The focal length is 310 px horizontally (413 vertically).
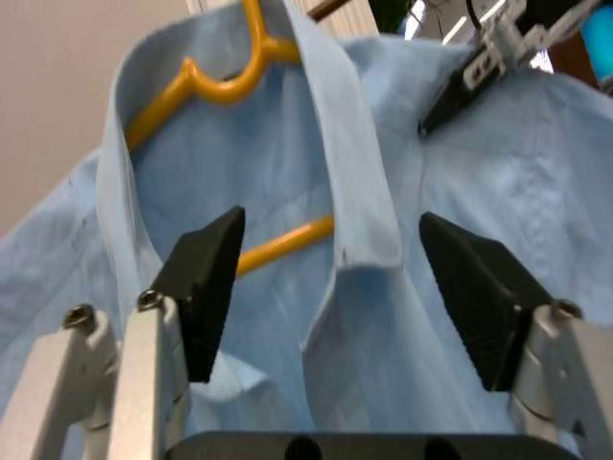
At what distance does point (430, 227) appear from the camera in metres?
0.134
